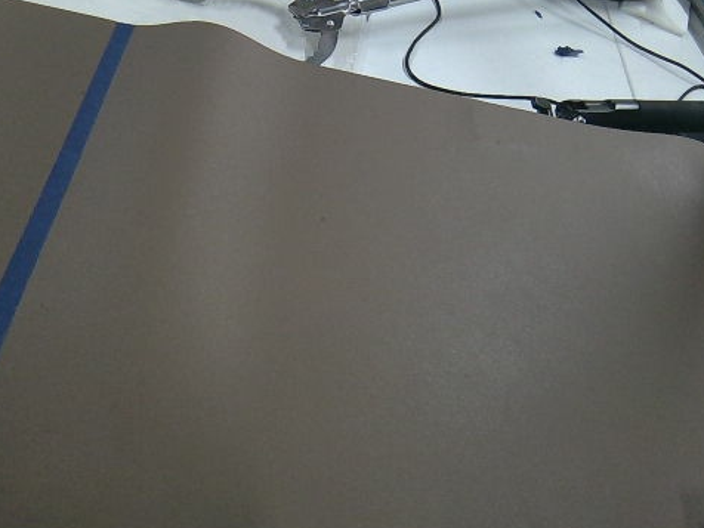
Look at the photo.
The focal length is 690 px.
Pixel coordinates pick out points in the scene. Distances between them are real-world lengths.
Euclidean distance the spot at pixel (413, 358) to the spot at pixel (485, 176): 5.1 inches.
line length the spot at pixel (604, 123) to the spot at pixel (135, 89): 13.4 inches.
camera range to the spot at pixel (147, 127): 13.3 inches.
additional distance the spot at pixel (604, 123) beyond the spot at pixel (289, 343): 9.4 inches.
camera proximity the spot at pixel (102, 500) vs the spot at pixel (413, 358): The spot at pixel (102, 500).
